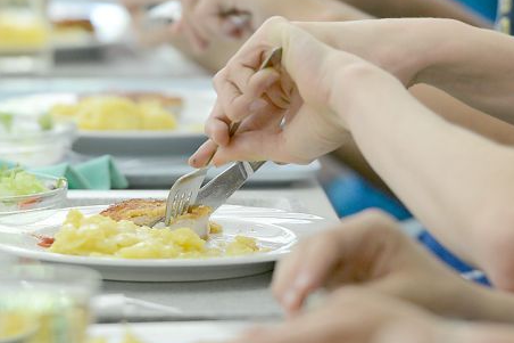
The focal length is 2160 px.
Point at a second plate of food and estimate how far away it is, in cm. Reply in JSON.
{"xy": [156, 246], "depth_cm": 153.4}
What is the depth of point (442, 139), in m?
1.484
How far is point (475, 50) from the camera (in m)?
1.698
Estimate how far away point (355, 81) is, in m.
1.528
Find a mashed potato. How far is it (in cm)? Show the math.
Pixel: (139, 239)
Opposite edges: (55, 235), (259, 251)
Size in the image = √((259 − 55)² + (251 − 235)²) = 205 px
Real size ≈ 14.8 cm
Depth = focal length × real size / size in the image = 2160 × 14.8 / 205 = 155.9 cm
